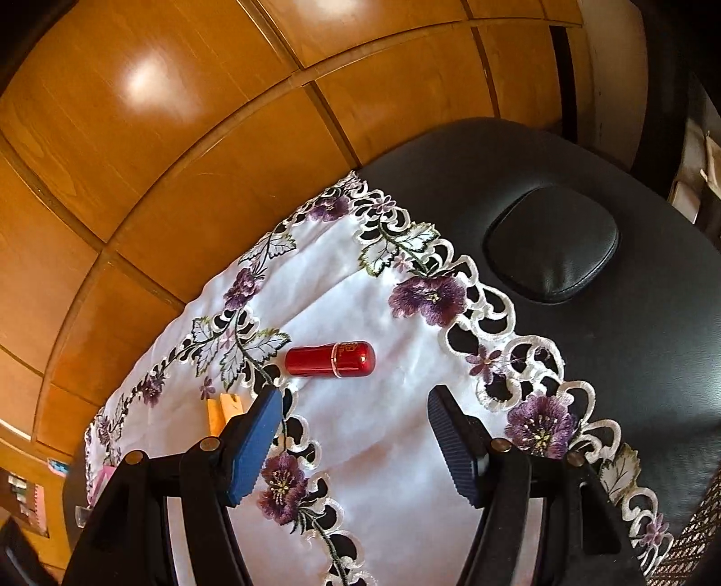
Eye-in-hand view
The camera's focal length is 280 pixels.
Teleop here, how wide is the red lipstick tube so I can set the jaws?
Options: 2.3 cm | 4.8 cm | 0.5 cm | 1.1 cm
2.3 cm
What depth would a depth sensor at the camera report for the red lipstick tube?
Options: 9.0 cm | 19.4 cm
19.4 cm
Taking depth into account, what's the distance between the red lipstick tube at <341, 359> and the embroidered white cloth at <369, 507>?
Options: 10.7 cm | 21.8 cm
10.7 cm
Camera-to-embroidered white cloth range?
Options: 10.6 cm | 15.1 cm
15.1 cm
